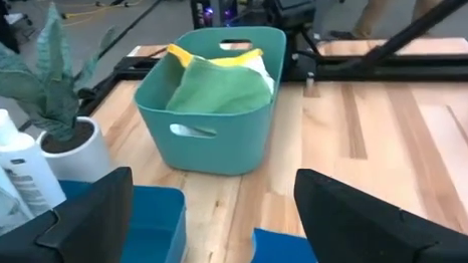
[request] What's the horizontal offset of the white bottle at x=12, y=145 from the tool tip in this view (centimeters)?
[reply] 19 to the left
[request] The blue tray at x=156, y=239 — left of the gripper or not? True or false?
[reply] true
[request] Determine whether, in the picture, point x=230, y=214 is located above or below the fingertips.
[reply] below
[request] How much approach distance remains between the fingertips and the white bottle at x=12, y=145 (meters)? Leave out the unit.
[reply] 0.21
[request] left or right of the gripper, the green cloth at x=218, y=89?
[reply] right
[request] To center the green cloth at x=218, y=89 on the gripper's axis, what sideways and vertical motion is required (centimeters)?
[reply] 3 to the right, then 5 down
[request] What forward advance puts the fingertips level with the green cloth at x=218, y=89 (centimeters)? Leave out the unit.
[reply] 35
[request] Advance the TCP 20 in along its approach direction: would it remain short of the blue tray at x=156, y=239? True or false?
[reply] false
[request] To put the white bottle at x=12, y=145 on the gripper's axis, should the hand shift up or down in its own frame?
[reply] down
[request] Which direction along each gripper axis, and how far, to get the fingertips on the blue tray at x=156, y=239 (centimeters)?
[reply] 5 to the left, then 21 down, then 23 forward
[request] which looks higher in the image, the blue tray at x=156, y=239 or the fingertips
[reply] the fingertips
